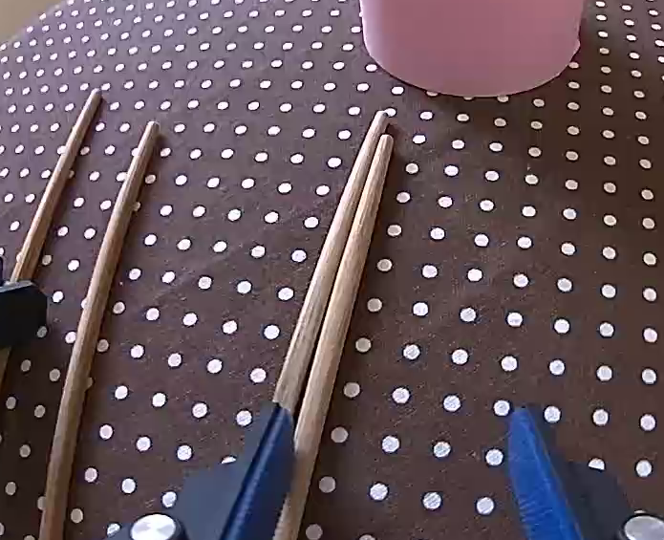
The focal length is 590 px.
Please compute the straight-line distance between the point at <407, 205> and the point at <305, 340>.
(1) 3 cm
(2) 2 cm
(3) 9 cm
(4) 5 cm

4

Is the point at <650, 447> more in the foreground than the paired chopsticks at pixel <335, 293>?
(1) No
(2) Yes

2

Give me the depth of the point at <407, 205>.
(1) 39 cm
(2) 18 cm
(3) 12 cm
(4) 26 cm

2

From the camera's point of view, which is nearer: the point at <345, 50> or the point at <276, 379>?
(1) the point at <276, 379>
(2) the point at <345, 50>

1

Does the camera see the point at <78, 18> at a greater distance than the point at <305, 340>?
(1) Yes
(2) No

1

